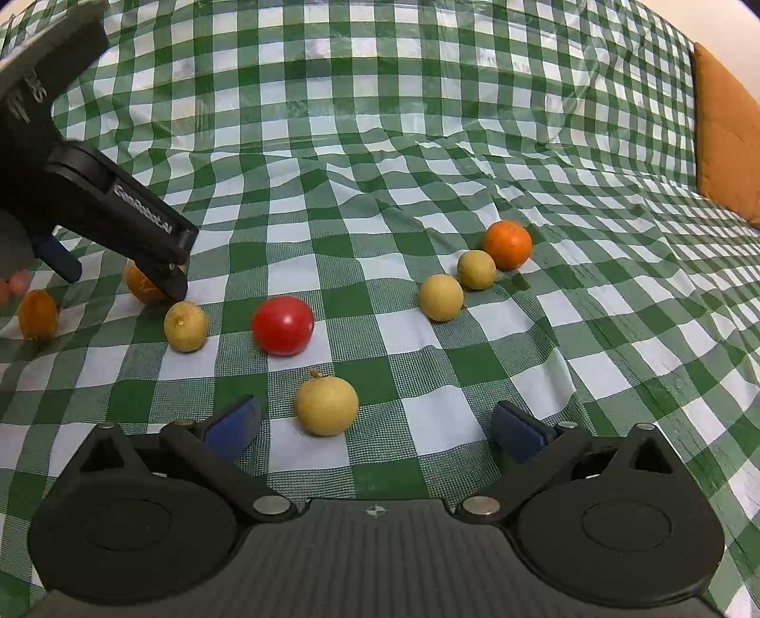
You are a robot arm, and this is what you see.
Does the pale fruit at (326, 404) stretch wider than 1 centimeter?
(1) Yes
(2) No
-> 1
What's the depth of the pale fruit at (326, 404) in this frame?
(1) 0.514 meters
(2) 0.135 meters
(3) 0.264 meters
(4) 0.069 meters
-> 2
